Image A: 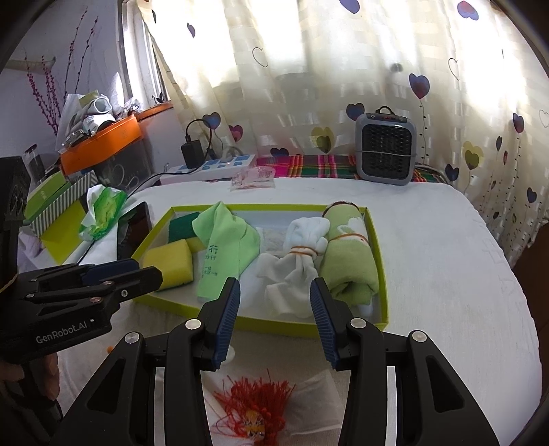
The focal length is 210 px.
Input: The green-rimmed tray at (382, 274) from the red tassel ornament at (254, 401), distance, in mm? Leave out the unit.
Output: 146
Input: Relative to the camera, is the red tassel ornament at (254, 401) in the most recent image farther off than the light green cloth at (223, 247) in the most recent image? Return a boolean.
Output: False
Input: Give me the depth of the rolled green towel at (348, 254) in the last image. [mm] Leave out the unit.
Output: 170
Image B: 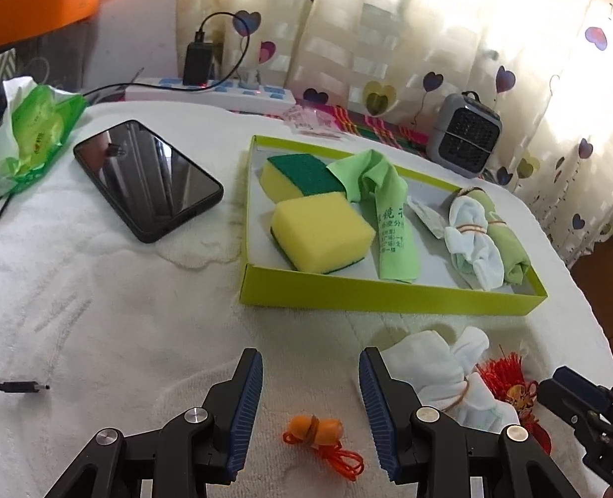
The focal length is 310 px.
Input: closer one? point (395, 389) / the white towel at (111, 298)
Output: point (395, 389)
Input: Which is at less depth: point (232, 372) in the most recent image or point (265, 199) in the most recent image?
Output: point (232, 372) in the most recent image
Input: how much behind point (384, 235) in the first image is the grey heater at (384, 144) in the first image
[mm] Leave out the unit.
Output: 69
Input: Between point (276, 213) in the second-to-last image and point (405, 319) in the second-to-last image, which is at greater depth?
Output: point (276, 213) in the second-to-last image
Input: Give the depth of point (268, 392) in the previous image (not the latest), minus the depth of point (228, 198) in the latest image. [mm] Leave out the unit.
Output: -117
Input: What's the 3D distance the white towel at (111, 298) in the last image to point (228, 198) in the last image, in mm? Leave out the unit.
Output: 122
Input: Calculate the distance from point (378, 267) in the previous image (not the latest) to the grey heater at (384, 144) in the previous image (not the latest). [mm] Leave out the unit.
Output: 254
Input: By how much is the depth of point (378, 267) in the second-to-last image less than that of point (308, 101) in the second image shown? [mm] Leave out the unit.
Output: 342
